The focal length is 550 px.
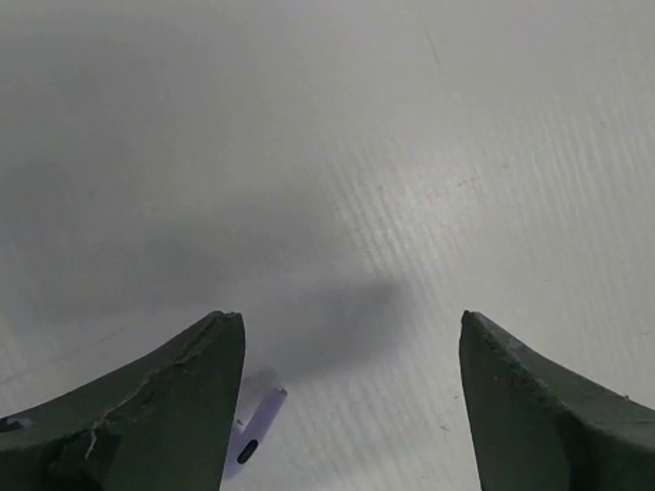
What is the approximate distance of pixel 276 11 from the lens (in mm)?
157

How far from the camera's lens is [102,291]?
156 mm

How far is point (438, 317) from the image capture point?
17.6 cm

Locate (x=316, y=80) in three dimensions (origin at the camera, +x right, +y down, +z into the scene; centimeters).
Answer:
(-0.3, -4.8, 16.1)

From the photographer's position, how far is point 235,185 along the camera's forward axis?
0.524 ft

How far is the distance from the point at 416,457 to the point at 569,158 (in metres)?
0.11

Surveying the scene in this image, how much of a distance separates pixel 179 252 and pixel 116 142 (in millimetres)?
34

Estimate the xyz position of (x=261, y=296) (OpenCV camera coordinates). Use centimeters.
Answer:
(-1.9, 1.5, 16.4)

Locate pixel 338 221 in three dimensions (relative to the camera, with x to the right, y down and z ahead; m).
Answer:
(0.003, -0.007, 0.166)

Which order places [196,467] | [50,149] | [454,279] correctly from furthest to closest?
[454,279], [50,149], [196,467]

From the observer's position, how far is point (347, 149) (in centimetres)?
16.5

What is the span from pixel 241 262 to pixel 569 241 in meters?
0.11

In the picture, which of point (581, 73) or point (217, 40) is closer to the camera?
point (217, 40)

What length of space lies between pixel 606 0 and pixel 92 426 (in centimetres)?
18.9

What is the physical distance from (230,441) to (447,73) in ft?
0.42

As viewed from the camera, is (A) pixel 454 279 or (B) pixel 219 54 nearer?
(B) pixel 219 54

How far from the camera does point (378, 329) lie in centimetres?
17.2

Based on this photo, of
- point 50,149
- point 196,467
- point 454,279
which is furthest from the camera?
point 454,279

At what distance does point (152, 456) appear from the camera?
3.45 inches

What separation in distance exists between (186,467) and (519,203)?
127mm

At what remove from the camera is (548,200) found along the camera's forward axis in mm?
179

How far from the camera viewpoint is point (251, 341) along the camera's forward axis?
0.17m
